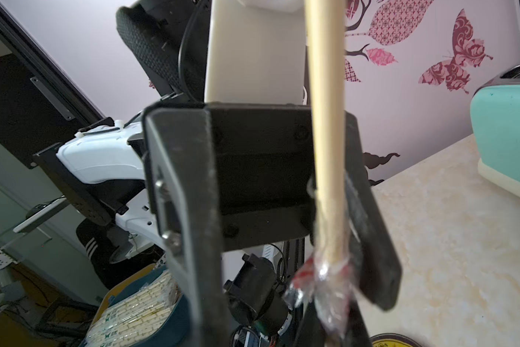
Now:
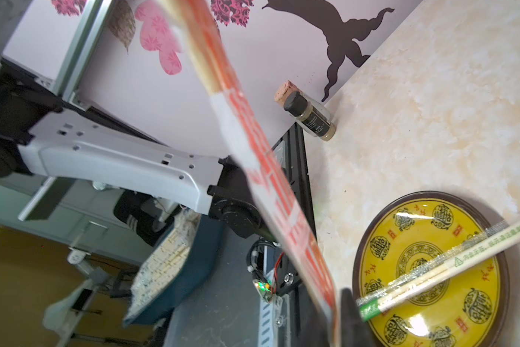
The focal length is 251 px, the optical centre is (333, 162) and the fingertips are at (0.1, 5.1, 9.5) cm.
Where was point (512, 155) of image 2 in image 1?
[467, 328]
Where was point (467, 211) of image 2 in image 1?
out of view
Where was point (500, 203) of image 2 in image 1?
out of view
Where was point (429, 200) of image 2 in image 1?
[405, 344]
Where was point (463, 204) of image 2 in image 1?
out of view
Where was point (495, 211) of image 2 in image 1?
out of view
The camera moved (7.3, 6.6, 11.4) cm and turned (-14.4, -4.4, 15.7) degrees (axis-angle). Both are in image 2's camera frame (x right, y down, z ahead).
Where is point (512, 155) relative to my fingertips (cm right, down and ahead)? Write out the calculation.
Same point in image 1: (467, 328)
Lens distortion: small, but non-square pixels can throw off triangulation
Estimated depth ≈ 23.7 cm
Right of the camera = (x - centre x) * depth / focal length = (512 - 333) * 23.7 / 251 = 16.9 cm
Down from the camera = (y - centre y) * depth / focal length = (155 - 162) * 23.7 / 251 = -0.7 cm
From the fingertips = (right, down, depth) - fingertips = (16.9, -0.7, 23.7) - (0.1, 5.1, 9.5) = (16.8, -5.8, 14.2) cm
Would the fingertips close on that exact spot? no
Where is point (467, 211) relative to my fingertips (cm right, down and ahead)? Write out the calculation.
Same point in image 1: out of view, so can't triangulate
Estimated depth ≈ 22.9 cm
Right of the camera ≈ 12.3 cm
Down from the camera ≈ 4.1 cm
From the fingertips = (right, down, depth) - fingertips = (12.3, 4.1, 22.9) - (0.1, 5.1, 9.5) = (12.2, -1.0, 13.4) cm
Would the fingertips close on that exact spot? no
